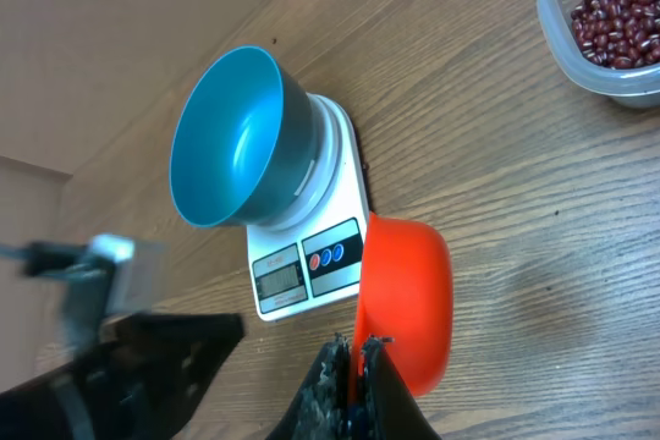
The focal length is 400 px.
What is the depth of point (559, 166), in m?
0.273
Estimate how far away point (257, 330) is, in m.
0.422
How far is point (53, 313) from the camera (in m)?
0.786
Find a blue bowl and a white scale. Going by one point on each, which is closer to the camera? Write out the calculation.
Blue bowl: at (242, 153), depth ~ 42.7 cm
White scale: at (306, 248), depth ~ 37.3 cm
Comparison: 37.3 < 42.7
Closer to the camera: white scale
